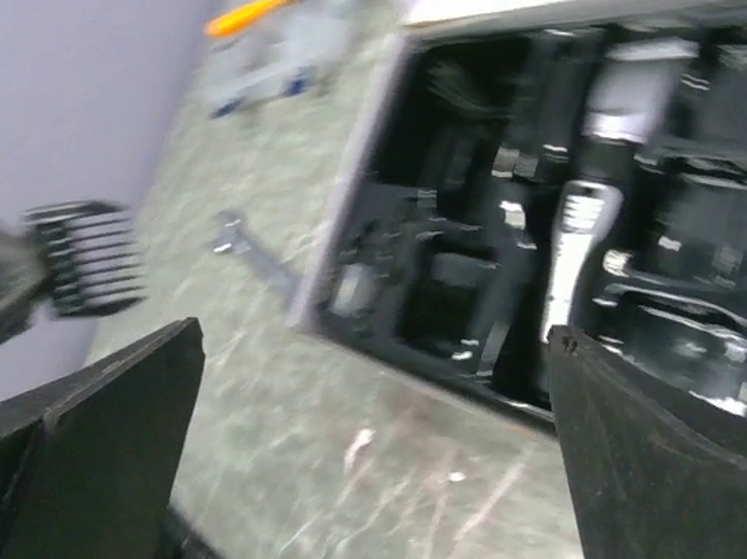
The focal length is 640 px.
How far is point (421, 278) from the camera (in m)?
0.351
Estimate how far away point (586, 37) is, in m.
0.321
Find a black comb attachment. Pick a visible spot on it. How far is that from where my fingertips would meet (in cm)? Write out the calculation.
Where the fingertips would meet: pixel (370, 336), depth ≈ 14.9 cm
Black comb attachment: pixel (81, 232), depth ≈ 27.3 cm
Forward = object depth - fingertip depth = 27.3 - 14.9 = 12.4 cm
Right of the fingertips ≈ -12.9 cm
Down from the fingertips ≈ -2.9 cm
Straight-line distance = sqrt(forward^2 + right^2 + down^2) = sqrt(12.4^2 + (-12.9)^2 + (-2.9)^2) = 18.1 cm
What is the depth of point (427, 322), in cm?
33.7
